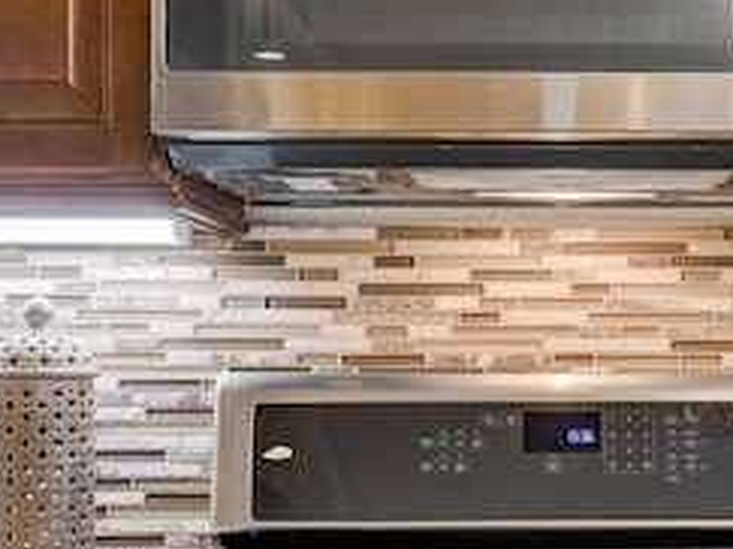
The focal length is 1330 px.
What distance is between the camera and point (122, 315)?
1650mm

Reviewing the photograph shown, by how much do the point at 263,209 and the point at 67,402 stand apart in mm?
328

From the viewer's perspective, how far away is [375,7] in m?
1.26

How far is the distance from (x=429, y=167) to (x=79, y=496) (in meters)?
0.53

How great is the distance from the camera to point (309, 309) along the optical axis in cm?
162

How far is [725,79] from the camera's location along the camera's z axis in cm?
121

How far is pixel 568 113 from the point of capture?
123 cm

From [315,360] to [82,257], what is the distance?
0.30 m

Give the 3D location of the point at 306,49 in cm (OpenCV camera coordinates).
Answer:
(-5, -21, 127)

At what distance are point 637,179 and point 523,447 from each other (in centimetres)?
32

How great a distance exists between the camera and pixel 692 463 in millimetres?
1416

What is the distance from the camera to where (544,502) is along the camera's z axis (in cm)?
143

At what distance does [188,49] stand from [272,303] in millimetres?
425

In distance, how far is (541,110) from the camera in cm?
123

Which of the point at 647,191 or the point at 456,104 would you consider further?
the point at 647,191

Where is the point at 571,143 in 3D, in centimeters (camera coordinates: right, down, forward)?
(20, -13, 127)

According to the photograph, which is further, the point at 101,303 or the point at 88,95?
the point at 101,303

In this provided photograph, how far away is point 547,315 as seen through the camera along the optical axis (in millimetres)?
1582

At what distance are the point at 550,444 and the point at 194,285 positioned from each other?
1.59 ft

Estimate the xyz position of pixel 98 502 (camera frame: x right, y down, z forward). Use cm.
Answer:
(-32, 28, 165)
